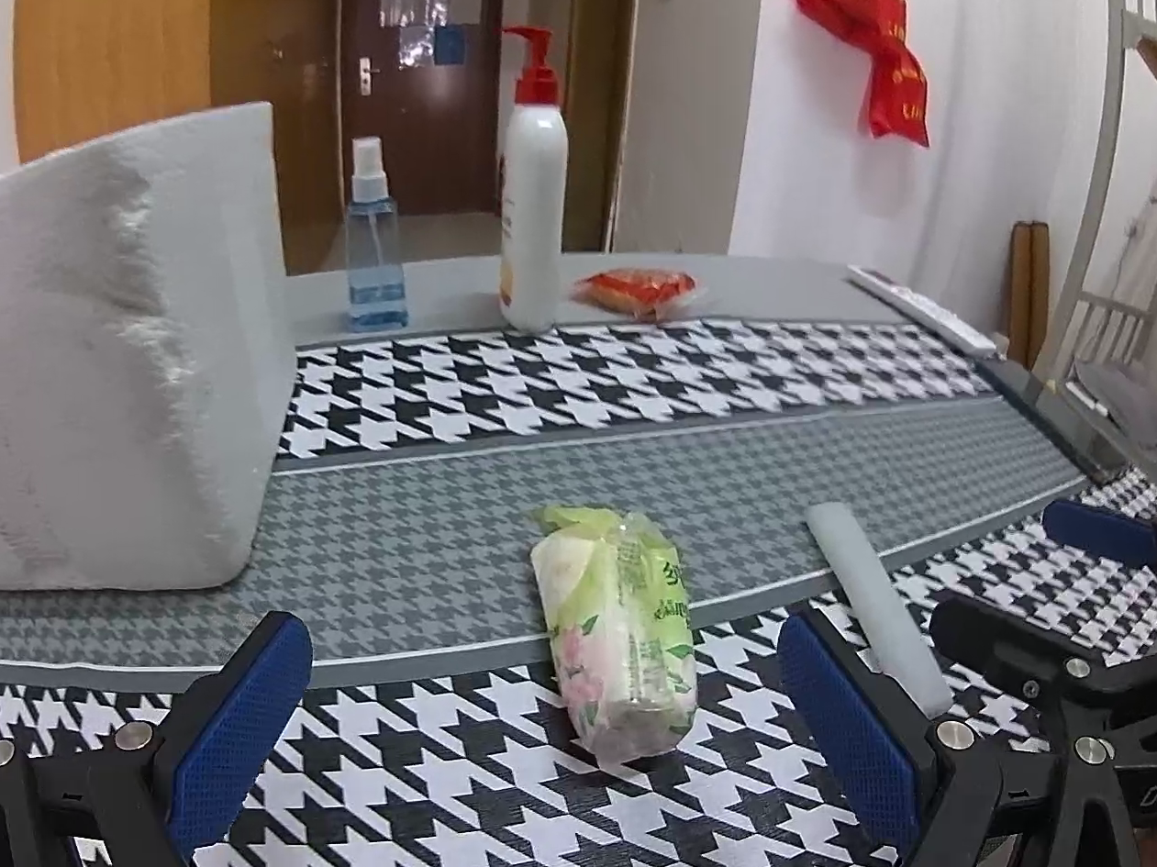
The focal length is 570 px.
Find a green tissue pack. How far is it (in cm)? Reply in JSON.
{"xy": [620, 627], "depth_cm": 14.9}
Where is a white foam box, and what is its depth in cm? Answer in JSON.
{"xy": [72, 361], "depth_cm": 11.9}
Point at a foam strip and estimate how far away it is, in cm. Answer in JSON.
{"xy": [873, 605], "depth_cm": 18.2}
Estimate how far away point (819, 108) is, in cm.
114.6
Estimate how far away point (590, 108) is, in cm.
237.3
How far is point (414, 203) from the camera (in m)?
3.485
